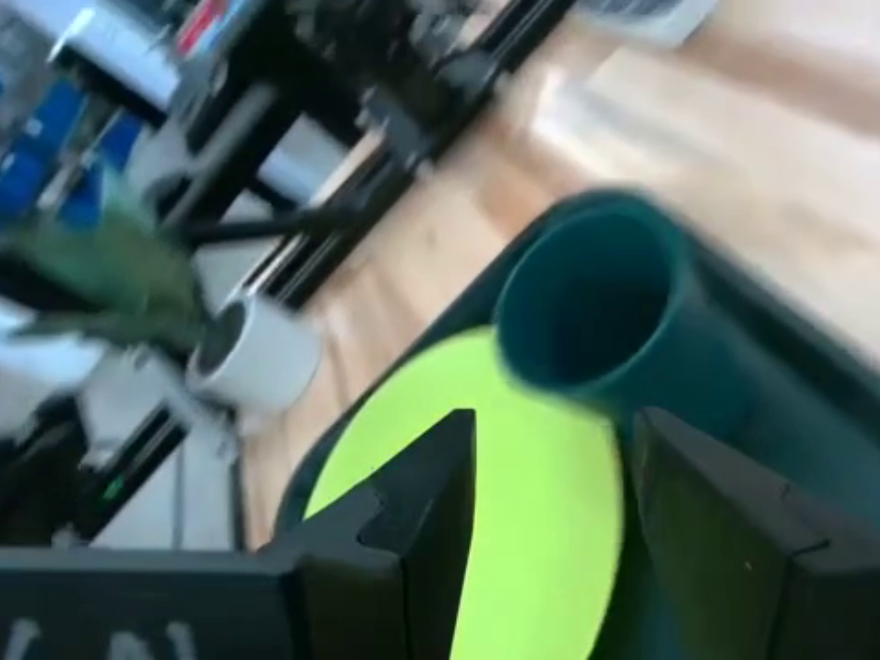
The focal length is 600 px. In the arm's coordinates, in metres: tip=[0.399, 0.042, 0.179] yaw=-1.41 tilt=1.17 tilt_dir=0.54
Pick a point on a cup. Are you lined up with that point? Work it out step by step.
Cup: pixel (611, 321)
Where the gripper would land if it went straight down: (844, 616)
Offset right in the picture ≈ -0.047 m
Offset up in the picture ≈ 0.128 m
Picture right, in the arm's axes = (cos(yaw), sin(yaw)) = (cos(-1.41), sin(-1.41)) = (0.160, -0.987)
Picture up, in the arm's axes = (-sin(yaw), cos(yaw)) = (0.987, 0.160)
Move = offset right · picture right + offset up · picture up = -0.047 · (0.160, -0.987) + 0.128 · (0.987, 0.160) = (0.119, 0.067) m
New position = tip + move = (0.399, 0.042) + (0.119, 0.067) = (0.518, 0.109) m
Length of the move = √(0.119² + 0.067²) = 0.137 m
Lined up (within 0.02 m)? 0.137 ≥ 0.02, so no
